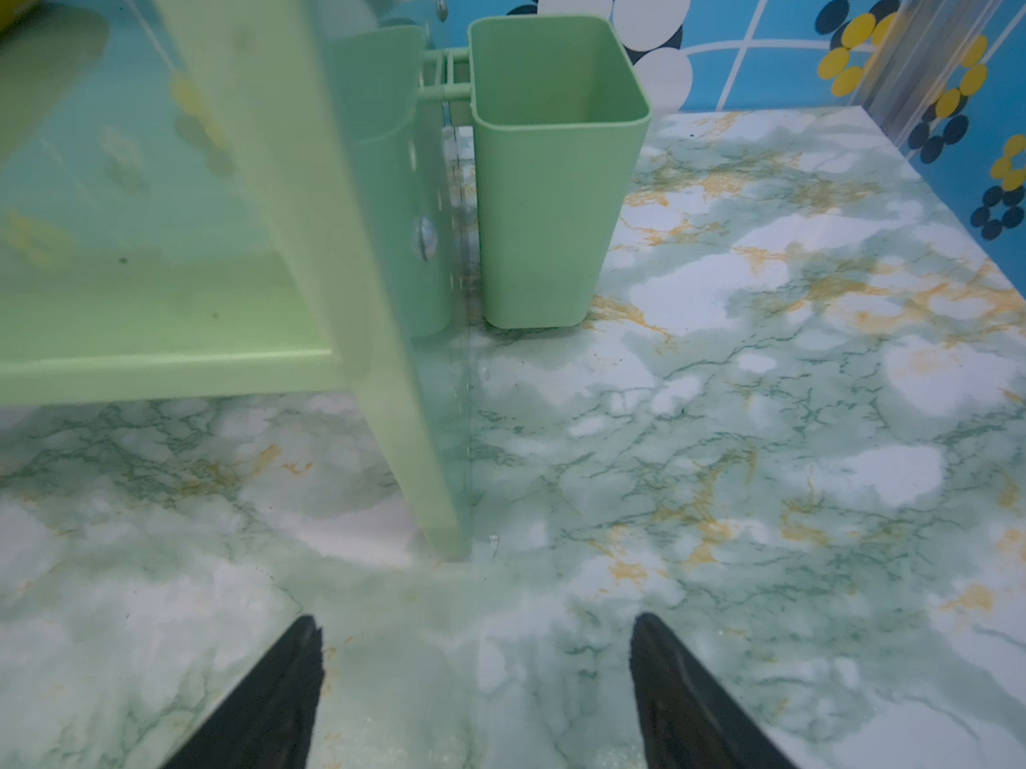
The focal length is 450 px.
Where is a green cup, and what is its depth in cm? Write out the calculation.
Pixel: (547, 179)
Edge pixels: (476, 175), (634, 167)
Size in the image = √((634 − 476)² + (175 − 167)²) = 158 px
Physical size ≈ 5.6 cm
Distance = focal length × physical size / size in the image = 450 × 5.6 / 158 = 15.9 cm
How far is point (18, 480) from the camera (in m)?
0.208
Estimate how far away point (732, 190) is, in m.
0.295
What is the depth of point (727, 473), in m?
0.190
